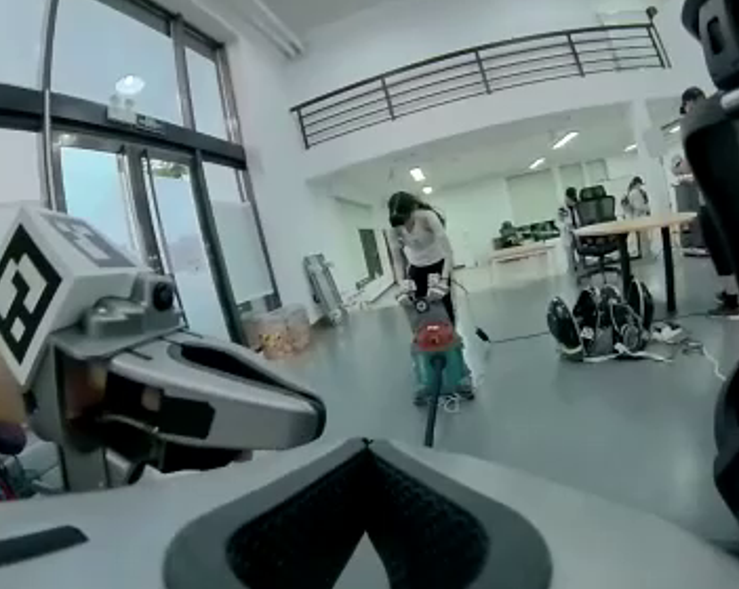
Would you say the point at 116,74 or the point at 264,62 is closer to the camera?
the point at 116,74

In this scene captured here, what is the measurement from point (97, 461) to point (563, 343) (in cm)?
219.8

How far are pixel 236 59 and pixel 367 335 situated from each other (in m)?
4.346

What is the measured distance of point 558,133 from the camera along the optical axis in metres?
5.001

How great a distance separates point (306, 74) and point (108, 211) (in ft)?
14.130

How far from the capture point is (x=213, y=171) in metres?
3.547

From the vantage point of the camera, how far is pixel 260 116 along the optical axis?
403.8 centimetres

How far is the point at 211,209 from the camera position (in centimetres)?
331.2

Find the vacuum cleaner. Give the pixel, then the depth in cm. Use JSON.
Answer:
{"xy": [436, 360], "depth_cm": 175.7}

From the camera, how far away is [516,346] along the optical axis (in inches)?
92.67

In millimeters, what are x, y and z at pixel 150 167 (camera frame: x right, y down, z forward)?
(-2087, -1210, 2562)

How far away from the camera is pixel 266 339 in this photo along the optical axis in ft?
11.964

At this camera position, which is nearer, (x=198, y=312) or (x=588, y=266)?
(x=198, y=312)

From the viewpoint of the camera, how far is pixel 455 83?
431.5 centimetres

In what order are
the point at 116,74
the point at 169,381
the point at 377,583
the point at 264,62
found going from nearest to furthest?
the point at 169,381, the point at 377,583, the point at 116,74, the point at 264,62

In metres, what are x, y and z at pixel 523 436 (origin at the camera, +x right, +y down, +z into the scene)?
(0.705, 0.655, 1.314)

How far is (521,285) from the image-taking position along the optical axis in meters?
4.511

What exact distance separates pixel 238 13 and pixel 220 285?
12.958 feet
